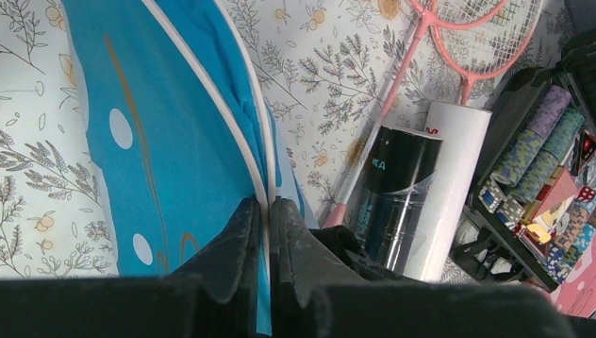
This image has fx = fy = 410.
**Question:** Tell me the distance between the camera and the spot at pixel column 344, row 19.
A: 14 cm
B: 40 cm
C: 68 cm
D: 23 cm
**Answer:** B: 40 cm

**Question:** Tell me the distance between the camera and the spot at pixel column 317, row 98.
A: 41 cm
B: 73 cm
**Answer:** A: 41 cm

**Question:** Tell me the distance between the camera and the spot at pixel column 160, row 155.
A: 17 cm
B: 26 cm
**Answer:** A: 17 cm

